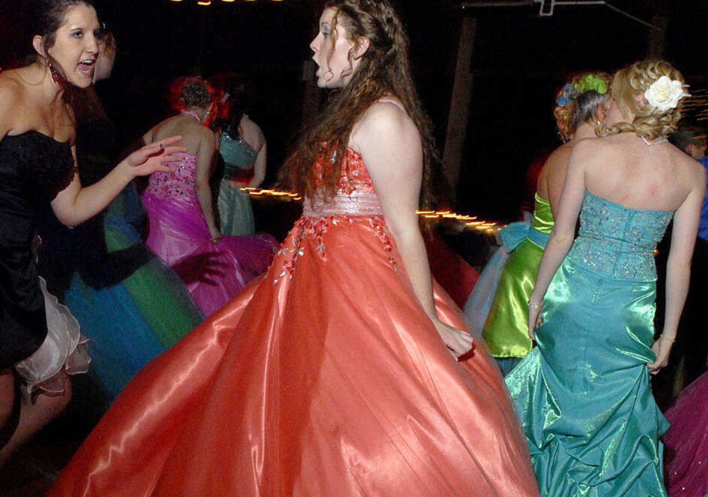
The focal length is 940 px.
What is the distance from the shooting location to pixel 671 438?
414 centimetres

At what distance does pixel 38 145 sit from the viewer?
2.66m

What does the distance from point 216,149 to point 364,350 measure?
295 cm

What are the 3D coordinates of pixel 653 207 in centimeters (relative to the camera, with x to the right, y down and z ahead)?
(96, -13, 310)

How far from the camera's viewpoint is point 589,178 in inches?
123

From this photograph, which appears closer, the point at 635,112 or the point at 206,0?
the point at 635,112

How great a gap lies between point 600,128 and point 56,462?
7.91ft

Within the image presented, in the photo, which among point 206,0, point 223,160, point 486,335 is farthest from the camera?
point 206,0

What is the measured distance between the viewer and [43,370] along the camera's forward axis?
278 centimetres

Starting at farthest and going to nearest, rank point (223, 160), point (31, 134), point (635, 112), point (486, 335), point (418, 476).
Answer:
point (223, 160)
point (486, 335)
point (635, 112)
point (31, 134)
point (418, 476)

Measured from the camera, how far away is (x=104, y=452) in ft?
7.95

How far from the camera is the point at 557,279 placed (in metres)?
3.23

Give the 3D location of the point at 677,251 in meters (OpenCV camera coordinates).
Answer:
(1.06, 0.01, 3.15)

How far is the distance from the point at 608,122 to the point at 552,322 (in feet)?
2.49

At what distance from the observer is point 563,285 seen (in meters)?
3.21

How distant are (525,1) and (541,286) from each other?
15.8 ft

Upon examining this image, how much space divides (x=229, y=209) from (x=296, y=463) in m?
4.18

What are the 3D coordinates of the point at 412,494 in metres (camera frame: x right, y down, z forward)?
(0.13, 0.55, 2.10)

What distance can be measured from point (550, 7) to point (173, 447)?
585 centimetres

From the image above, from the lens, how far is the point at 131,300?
3.78m

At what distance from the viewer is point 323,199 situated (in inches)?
96.9

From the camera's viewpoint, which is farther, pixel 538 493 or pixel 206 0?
pixel 206 0

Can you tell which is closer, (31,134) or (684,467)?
(31,134)
